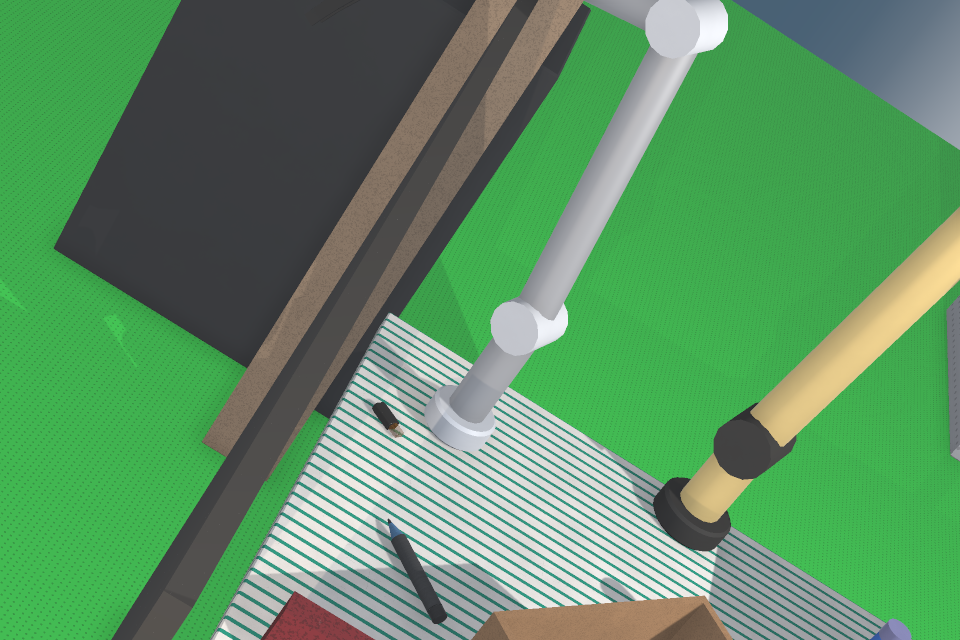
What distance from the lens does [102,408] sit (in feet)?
9.71

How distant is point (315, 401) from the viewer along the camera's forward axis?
2.93 m

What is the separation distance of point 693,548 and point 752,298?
7.569 ft

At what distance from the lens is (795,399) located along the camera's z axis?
214.7 centimetres

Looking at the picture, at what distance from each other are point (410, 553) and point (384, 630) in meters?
0.11

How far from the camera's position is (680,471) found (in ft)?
12.26

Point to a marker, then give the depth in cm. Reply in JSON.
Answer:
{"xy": [417, 575], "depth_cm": 193.2}

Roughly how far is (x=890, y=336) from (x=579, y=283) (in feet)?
6.70

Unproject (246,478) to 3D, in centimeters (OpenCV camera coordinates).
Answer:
(-15.3, 10.4, 117.6)

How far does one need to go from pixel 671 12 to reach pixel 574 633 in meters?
0.65

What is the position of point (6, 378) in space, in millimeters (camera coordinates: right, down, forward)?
(-764, 94, 2895)

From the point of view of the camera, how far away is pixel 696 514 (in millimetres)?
2256

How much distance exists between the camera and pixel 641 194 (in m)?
4.61

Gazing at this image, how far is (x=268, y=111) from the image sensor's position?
2.98m

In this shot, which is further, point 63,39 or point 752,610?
point 63,39

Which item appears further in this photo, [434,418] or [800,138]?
[800,138]

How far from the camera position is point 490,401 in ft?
7.02

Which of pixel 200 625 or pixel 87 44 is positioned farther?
pixel 87 44
